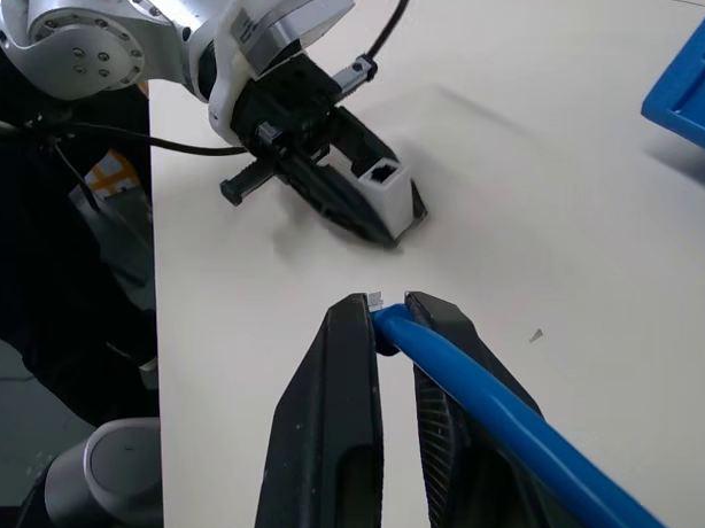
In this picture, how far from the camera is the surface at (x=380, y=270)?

23.2 centimetres.

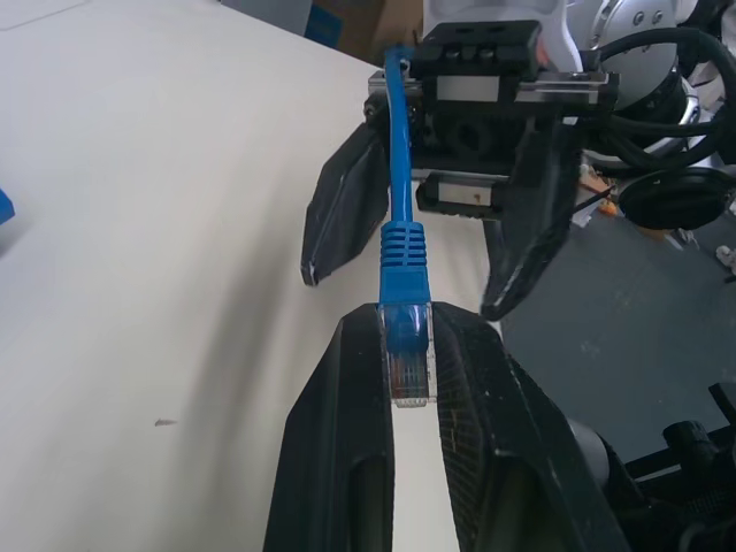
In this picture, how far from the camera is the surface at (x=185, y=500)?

16.4 centimetres.

